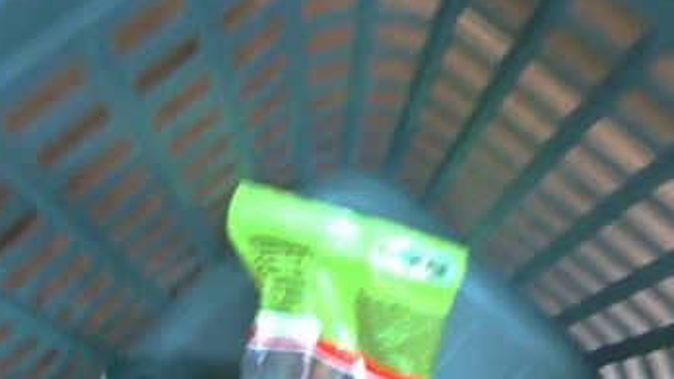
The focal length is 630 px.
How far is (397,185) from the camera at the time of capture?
1.227ft

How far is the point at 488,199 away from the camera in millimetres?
316

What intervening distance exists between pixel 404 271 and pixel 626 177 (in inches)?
5.20

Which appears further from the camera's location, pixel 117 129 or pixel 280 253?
pixel 280 253

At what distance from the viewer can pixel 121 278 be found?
0.956 ft

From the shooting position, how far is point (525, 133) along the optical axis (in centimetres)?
26.0

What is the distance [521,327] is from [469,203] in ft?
0.30

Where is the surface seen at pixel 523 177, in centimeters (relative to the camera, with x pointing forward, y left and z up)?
(28.3, -8.6, 0.5)

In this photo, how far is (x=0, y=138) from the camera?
187mm

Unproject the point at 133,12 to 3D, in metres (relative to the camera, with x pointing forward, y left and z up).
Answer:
(0.192, 0.058, 0.051)

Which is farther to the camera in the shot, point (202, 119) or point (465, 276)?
point (465, 276)

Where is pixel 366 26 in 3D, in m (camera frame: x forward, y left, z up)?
(0.261, -0.013, 0.067)

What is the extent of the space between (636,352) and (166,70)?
255mm

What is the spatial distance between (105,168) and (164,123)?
26 millimetres

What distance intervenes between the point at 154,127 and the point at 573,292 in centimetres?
22.1

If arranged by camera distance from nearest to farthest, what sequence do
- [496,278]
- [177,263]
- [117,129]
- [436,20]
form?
[117,129]
[436,20]
[177,263]
[496,278]

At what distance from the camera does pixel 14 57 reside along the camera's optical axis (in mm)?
173

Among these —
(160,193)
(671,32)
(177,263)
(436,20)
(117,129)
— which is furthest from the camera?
(177,263)

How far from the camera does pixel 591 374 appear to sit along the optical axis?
345 millimetres

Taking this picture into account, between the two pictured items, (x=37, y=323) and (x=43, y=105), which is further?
(x=37, y=323)

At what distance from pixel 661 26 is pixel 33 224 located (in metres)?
0.21

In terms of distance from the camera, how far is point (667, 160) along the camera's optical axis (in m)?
0.21

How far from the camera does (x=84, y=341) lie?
298 mm
